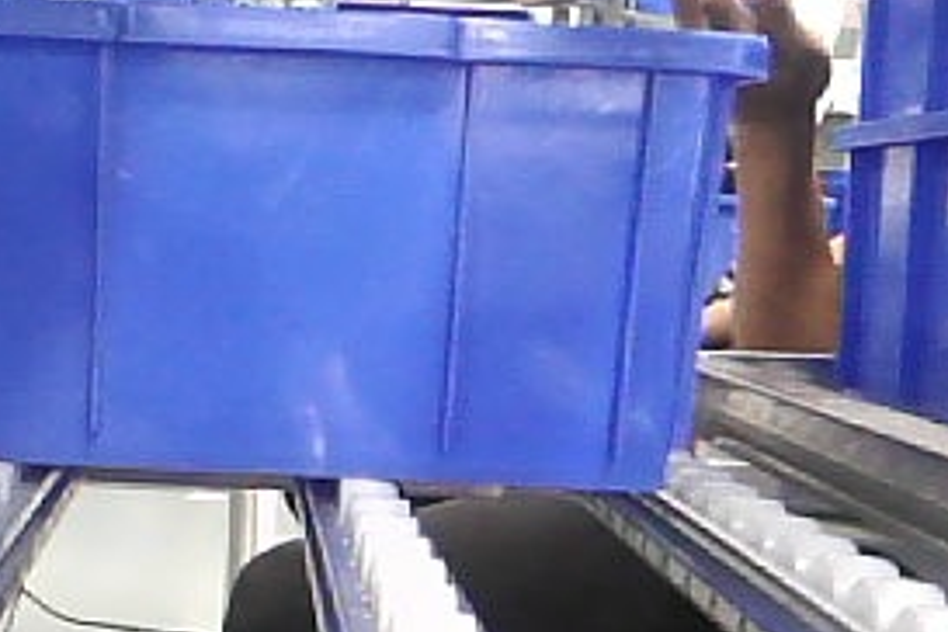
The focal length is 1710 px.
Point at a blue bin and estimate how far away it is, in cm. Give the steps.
Pixel: (199, 241)
Endpoints: (263, 469), (289, 11)
Apparent span = sqrt((289 - 263)^2 + (469 - 11)^2) = 459 px
Physical span ≈ 17.4 cm
Depth = focal length * physical span / apparent span = 1710 * 17.4 / 459 = 64.8 cm
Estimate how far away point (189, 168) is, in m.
0.646
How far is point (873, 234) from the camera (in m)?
0.912
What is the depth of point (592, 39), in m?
0.627
